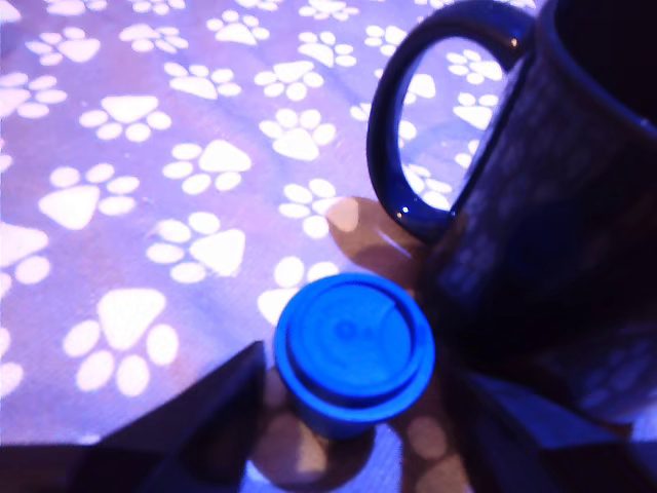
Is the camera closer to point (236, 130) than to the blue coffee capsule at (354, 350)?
No
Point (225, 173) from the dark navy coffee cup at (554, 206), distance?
About 129 millimeters apart.
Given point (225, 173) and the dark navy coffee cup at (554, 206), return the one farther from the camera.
Farther: point (225, 173)
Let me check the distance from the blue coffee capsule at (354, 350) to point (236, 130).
132 millimeters or so.
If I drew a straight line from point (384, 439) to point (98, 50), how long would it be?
It comes to 216 millimeters.
